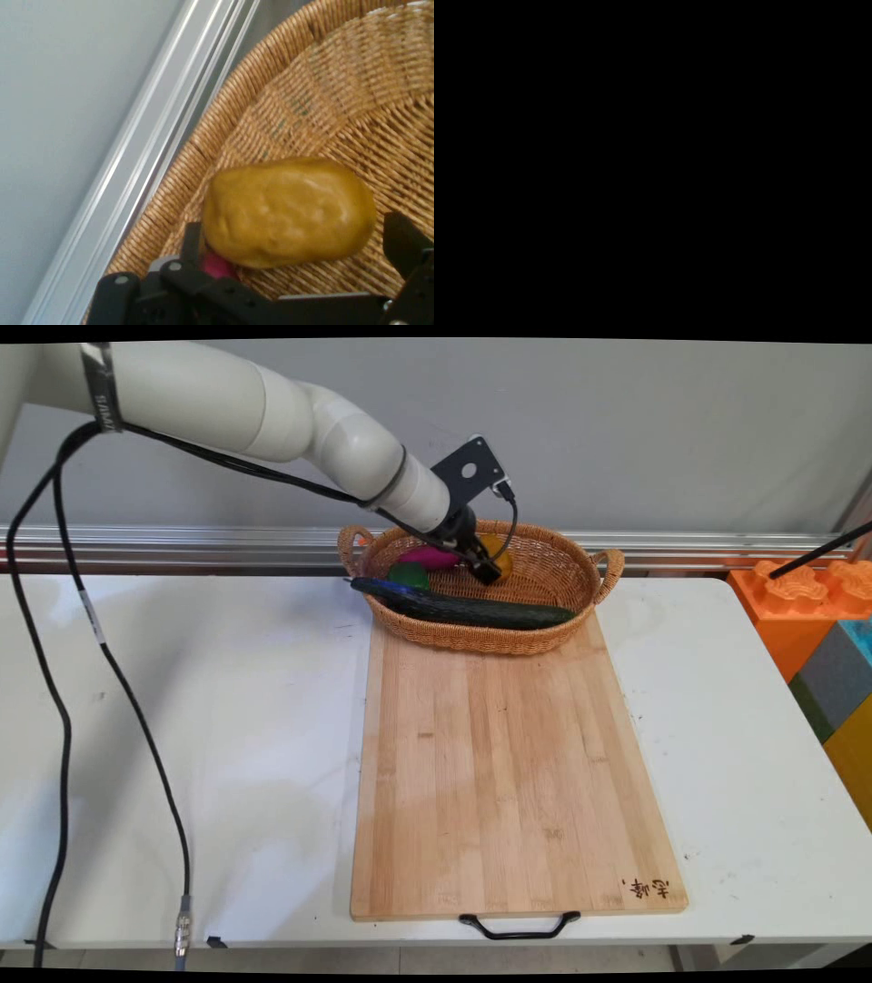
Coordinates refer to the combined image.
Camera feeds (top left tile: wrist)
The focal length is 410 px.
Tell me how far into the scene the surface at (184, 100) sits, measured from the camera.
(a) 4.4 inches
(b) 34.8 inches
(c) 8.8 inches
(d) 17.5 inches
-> (d) 17.5 inches
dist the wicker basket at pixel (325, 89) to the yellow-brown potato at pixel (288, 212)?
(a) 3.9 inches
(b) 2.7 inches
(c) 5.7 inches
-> (a) 3.9 inches
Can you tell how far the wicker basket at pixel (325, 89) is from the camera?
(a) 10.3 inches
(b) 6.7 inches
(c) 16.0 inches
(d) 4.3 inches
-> (a) 10.3 inches
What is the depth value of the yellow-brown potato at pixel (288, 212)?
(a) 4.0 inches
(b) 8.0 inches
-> (b) 8.0 inches
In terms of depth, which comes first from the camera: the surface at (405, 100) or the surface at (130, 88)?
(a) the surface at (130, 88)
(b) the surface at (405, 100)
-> (b) the surface at (405, 100)
